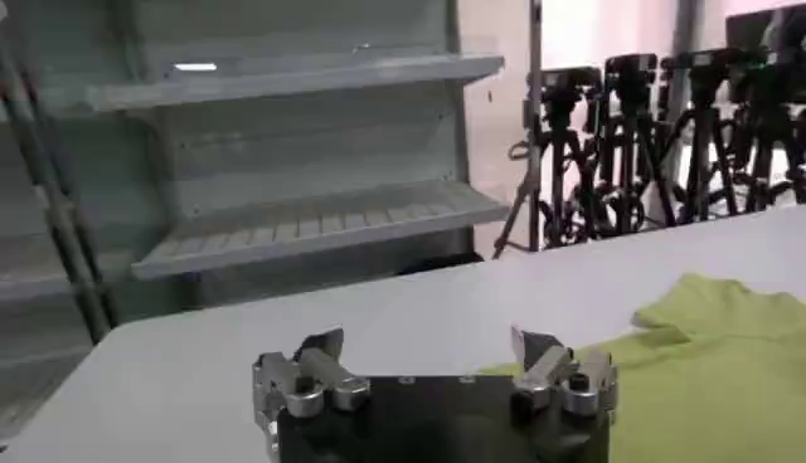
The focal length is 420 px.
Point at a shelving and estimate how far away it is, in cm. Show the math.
Pixel: (267, 232)
Edge pixels: (152, 250), (484, 197)
Apparent size = √((484 - 152)² + (250 - 197)²) = 336 px
True size ≈ 87.2 cm
Distance = focal length · true size / apparent size = 420 · 87.2 / 336 = 109.0 cm
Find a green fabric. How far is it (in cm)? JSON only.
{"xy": [712, 370], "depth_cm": 35.2}
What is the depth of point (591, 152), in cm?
112.9
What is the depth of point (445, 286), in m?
0.547
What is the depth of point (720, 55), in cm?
124.5
